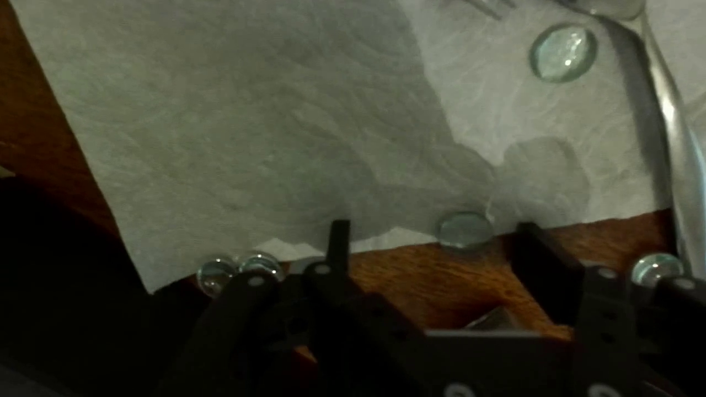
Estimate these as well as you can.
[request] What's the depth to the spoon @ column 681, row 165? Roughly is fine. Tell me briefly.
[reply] The range from the camera to the spoon @ column 681, row 165 is 144 mm.
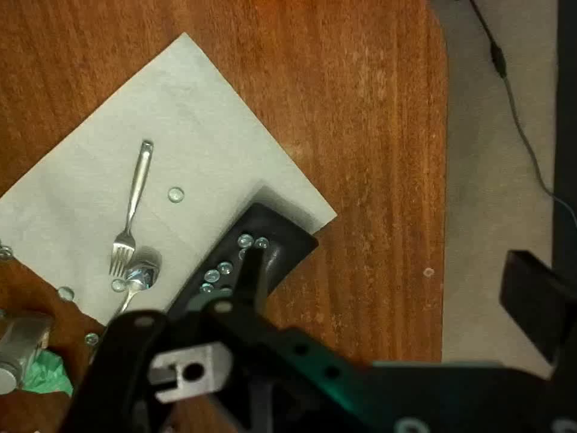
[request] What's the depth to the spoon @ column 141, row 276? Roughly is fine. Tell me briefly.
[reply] The range from the camera to the spoon @ column 141, row 276 is 574 mm.
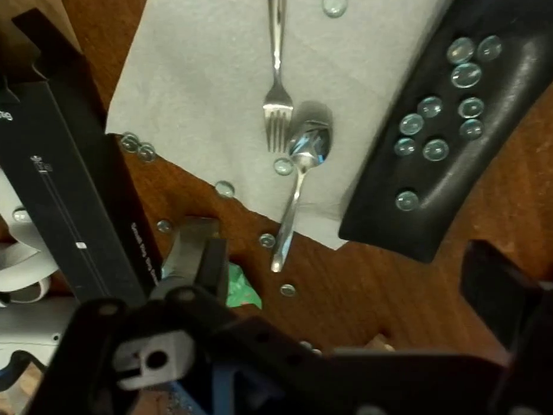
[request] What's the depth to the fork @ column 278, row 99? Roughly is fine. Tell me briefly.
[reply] The range from the camera to the fork @ column 278, row 99 is 394 mm.
